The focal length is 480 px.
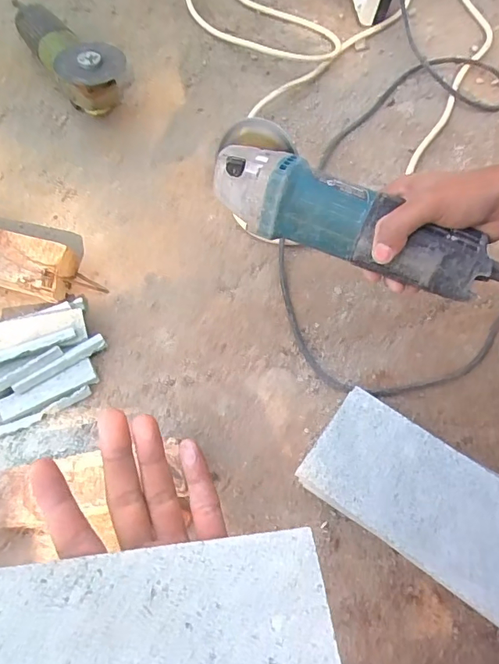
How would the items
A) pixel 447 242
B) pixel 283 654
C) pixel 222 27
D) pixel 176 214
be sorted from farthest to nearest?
pixel 222 27 → pixel 176 214 → pixel 447 242 → pixel 283 654

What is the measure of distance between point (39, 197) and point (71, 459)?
1.201 ft

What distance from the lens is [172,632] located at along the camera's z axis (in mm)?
215

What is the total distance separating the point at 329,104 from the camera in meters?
0.69

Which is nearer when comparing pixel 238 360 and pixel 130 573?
pixel 130 573

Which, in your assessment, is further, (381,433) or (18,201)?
(18,201)

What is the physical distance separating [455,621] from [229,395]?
11.19 inches

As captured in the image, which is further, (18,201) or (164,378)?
(18,201)

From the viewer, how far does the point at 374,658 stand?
1.300 feet

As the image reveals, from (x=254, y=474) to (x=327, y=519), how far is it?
0.260 feet

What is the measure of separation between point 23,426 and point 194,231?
0.964 ft

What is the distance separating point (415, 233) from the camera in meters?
0.37

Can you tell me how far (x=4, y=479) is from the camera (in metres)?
0.42

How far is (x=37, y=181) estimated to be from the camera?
2.068 feet

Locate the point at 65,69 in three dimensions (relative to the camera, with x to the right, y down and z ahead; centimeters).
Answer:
(-23.3, -33.2, 60.1)

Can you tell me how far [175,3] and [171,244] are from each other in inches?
19.98

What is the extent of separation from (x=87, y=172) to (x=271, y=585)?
0.57 meters

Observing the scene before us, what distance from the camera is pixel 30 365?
0.48 m

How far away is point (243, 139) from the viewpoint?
1.498ft

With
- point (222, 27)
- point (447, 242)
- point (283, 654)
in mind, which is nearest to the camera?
point (283, 654)

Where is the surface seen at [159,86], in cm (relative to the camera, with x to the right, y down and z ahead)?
(-13.4, -36.5, 70.8)

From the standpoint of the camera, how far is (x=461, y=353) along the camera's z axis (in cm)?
52.4

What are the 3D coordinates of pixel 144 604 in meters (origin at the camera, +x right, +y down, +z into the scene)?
(-0.049, 0.127, 0.222)
